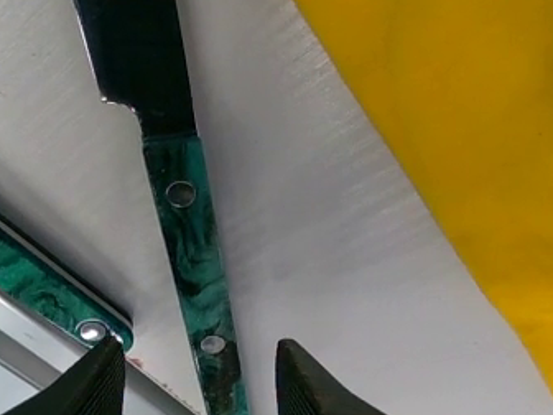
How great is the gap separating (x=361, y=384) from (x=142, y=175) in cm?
9.6

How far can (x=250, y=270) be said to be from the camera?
0.514 ft

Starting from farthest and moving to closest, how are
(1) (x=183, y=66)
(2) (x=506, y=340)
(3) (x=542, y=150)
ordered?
(2) (x=506, y=340) > (3) (x=542, y=150) > (1) (x=183, y=66)

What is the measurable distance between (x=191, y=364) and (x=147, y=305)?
0.087 ft

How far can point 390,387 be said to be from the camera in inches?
7.54

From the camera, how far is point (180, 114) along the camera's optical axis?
4.94 inches

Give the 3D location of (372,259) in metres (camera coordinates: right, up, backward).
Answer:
(0.023, -0.013, -0.160)

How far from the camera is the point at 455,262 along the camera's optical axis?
16.4cm

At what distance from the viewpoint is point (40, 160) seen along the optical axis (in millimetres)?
131

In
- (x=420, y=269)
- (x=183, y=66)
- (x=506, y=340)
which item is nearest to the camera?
(x=183, y=66)

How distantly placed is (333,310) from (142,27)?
8.8 centimetres

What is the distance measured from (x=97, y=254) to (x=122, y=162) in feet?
0.086

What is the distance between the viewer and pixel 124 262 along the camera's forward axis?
150 mm

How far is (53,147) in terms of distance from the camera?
12.9cm

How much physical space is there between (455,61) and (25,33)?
80 mm

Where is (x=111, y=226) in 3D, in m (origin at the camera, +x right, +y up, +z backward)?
(-0.038, -0.004, -0.143)

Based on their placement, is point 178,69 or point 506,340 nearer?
point 178,69

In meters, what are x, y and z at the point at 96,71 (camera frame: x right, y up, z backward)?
(-0.033, 0.025, -0.117)

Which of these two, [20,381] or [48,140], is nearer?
[48,140]

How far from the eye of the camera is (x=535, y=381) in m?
0.198

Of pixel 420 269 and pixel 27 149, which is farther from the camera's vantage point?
pixel 420 269

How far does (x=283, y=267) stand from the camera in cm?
15.7

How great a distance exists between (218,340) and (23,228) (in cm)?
5.5
